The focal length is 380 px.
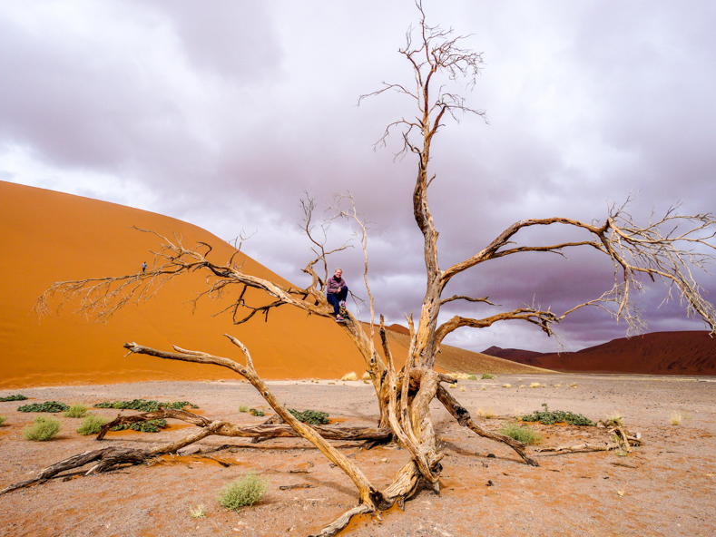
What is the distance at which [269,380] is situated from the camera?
26288mm

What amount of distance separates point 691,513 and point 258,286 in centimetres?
727

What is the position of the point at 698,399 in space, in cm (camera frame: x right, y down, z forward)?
(1500, 580, 1578)

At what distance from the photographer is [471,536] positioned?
3641mm

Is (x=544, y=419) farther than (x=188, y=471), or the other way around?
(x=544, y=419)

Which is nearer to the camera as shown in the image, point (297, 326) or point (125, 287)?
point (125, 287)

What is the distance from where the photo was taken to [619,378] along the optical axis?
124ft

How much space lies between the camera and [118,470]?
580 cm

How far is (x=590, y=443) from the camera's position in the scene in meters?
7.73

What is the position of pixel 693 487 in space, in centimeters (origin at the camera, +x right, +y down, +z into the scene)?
(477, 312, 507)

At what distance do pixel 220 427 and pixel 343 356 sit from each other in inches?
1364

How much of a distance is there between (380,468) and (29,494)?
15.0ft

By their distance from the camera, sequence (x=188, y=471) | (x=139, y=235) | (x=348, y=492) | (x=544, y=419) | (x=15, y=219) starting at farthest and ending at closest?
(x=139, y=235) → (x=15, y=219) → (x=544, y=419) → (x=188, y=471) → (x=348, y=492)

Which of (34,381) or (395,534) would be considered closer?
(395,534)

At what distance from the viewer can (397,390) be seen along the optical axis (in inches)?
248

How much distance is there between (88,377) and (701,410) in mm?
27847

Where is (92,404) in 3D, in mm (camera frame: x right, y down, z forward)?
(-8643, 4454, 12572)

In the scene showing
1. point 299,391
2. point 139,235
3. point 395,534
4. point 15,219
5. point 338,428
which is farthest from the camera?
point 139,235

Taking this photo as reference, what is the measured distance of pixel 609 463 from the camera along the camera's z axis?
6340 millimetres

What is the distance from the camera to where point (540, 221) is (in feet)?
20.9

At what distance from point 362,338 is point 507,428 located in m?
3.88

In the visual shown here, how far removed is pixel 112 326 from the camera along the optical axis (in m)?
27.0

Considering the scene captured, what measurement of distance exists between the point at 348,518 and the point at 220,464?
356 centimetres
